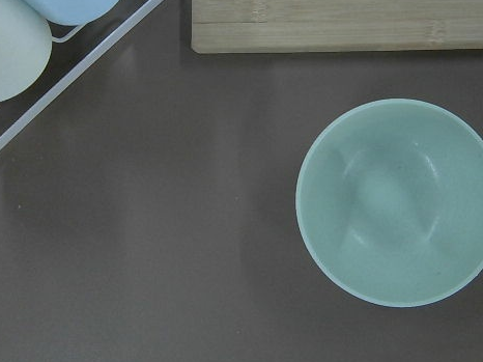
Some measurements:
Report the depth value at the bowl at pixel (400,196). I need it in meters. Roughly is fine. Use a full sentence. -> The distance between the lens and the bowl at pixel (400,196) is 0.37 meters.
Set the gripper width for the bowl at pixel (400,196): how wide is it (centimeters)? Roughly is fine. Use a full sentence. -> For the bowl at pixel (400,196), the width is 14 centimeters.
